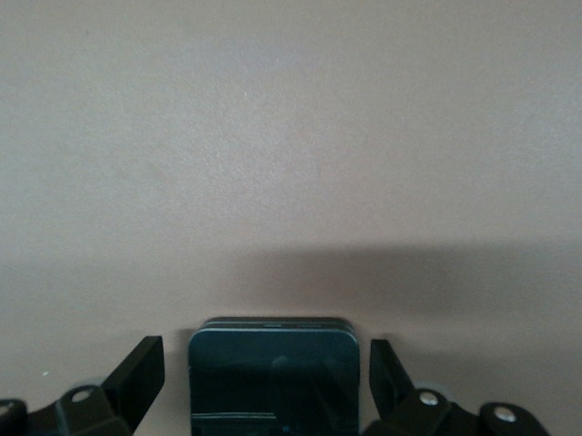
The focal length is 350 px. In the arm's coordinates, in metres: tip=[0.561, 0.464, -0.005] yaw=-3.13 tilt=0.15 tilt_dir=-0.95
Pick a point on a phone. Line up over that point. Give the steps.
Phone: pixel (273, 377)
Where the gripper would land: (270, 347)
Offset right in the image: about 0.004 m
Offset up in the image: about -0.005 m
Image right, in the arm's axes = (cos(yaw), sin(yaw)) = (cos(-3.13), sin(-3.13)) = (-1.000, -0.012)
Image up, in the arm's axes = (-sin(yaw), cos(yaw)) = (0.012, -1.000)
Move = offset right * image right + offset up * image up = 0.004 * (-1.000, -0.012) + (-0.005) * (0.012, -1.000) = (-0.004, 0.005) m
Goal = tip + move = (0.561, 0.464) + (-0.004, 0.005) = (0.557, 0.469) m
Distance to move = sqrt((-0.004)^2 + 0.005^2) = 0.006 m
Lined up already (within 0.02 m)? 0.006 < 0.02, so yes
